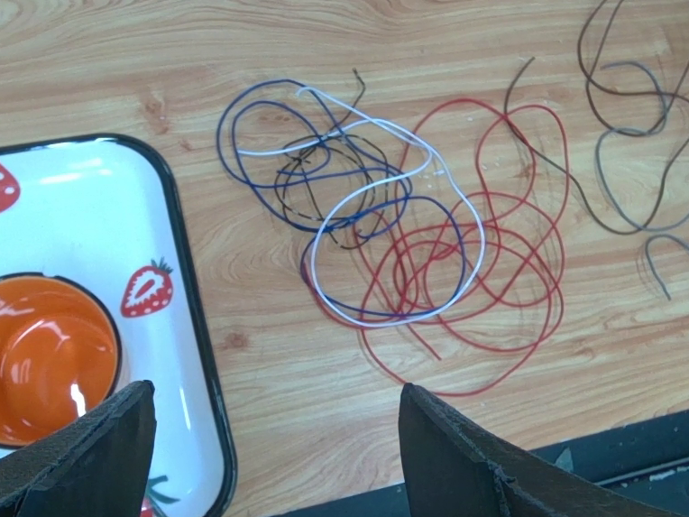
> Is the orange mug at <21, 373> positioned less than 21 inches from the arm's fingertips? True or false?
true
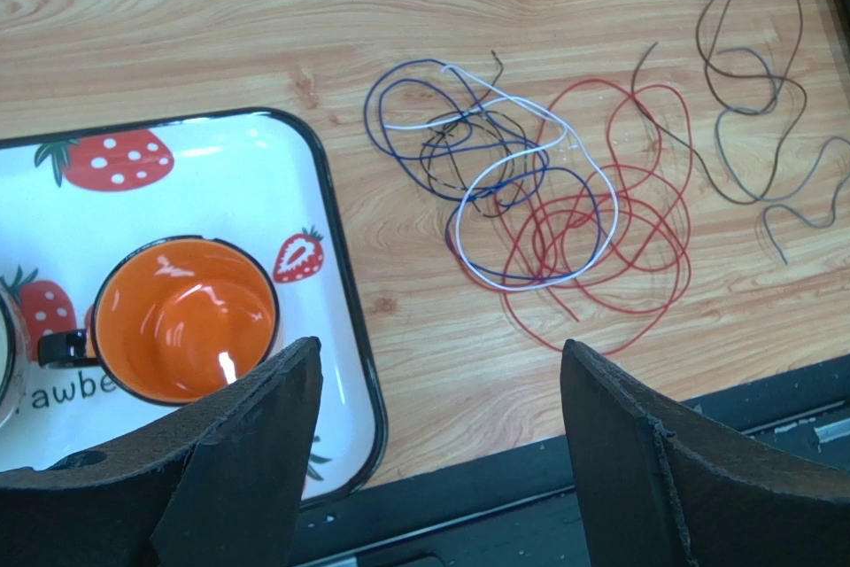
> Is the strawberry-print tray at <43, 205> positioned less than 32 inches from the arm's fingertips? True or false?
true
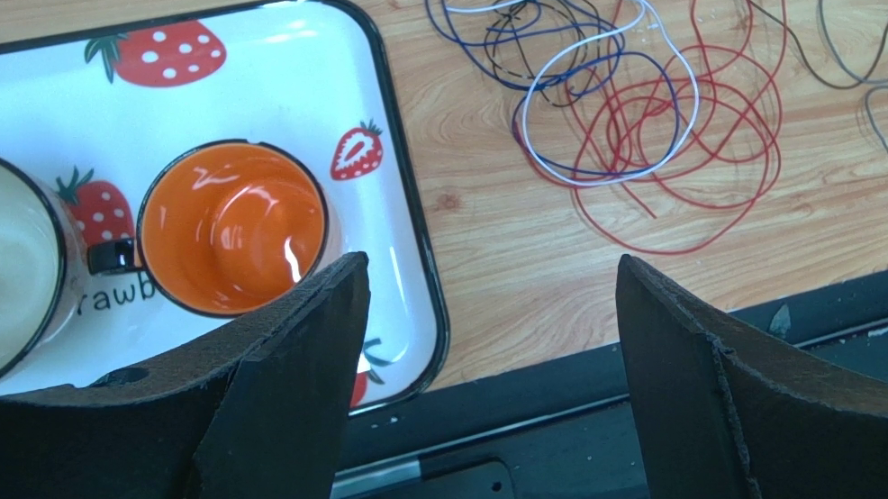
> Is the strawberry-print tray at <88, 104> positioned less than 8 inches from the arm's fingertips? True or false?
false
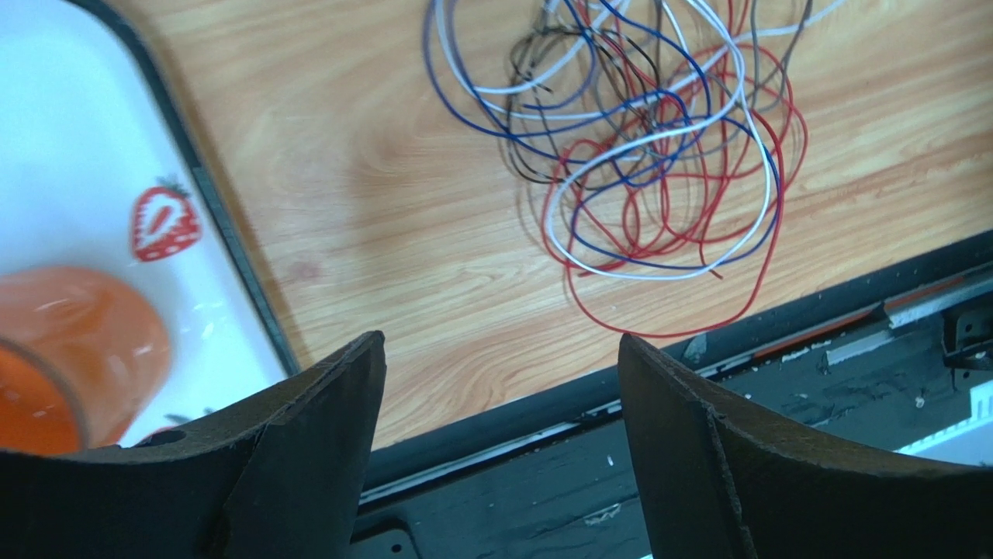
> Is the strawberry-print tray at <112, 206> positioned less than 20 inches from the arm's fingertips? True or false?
true
